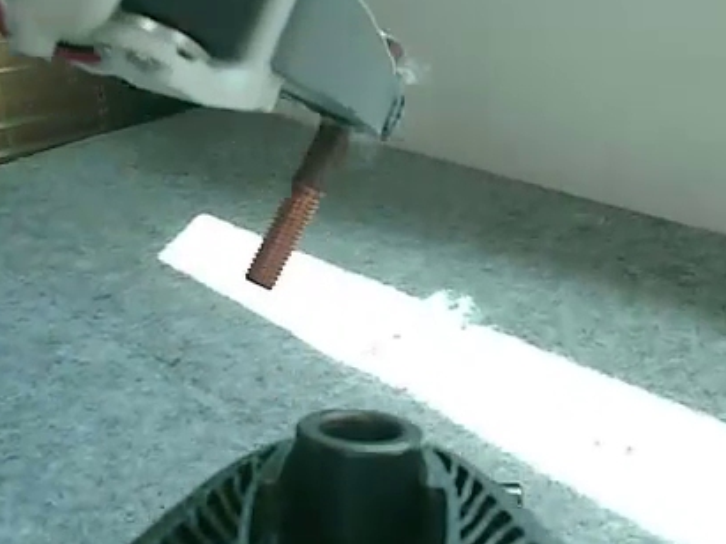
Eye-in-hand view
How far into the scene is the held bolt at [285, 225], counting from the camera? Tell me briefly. Approximately 21.6cm.
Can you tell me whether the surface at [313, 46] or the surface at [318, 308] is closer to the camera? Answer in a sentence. The surface at [313, 46] is nearer.
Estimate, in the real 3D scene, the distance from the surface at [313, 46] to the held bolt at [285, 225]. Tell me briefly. Best guess: 6.5cm.
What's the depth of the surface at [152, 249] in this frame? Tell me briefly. Approximately 50.8cm.
